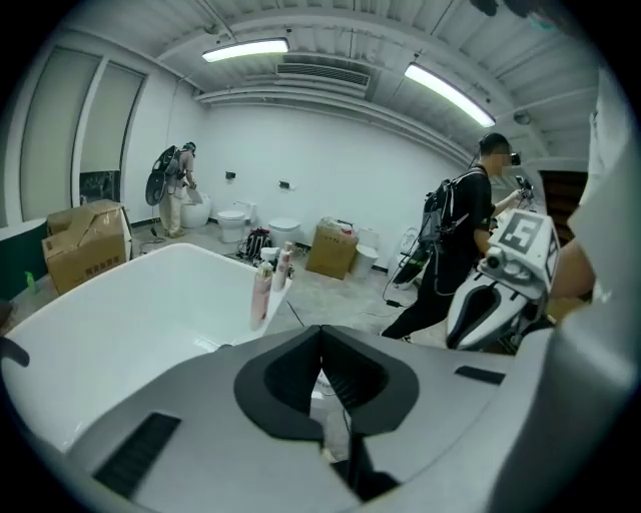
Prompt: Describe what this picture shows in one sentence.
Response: A wide-angle view of a white room with a bathtub, toilets along the far wall, cardboard boxes, and two people wearing backpack-like gear.

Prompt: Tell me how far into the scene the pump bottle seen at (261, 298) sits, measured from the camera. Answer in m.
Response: 0.39m.

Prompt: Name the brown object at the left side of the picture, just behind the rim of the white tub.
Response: A cardboard box

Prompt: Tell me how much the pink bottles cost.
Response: The photo can't tell me that.

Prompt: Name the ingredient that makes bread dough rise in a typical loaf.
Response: Yeast

